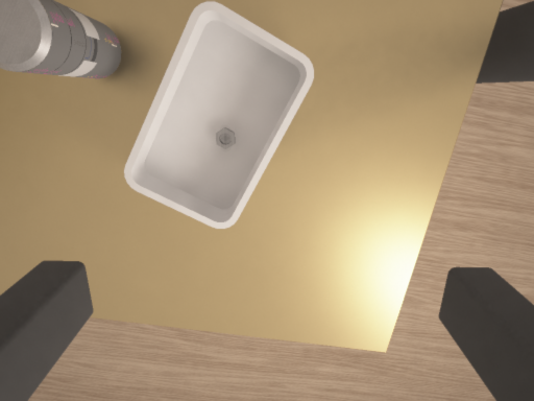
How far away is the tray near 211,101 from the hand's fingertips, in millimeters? 294 millimetres
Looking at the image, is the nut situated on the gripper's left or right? left
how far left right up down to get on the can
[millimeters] left by 140 millimetres and up by 81 millimetres
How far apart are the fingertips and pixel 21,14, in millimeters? 236 millimetres
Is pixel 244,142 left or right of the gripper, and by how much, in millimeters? left by 26 millimetres
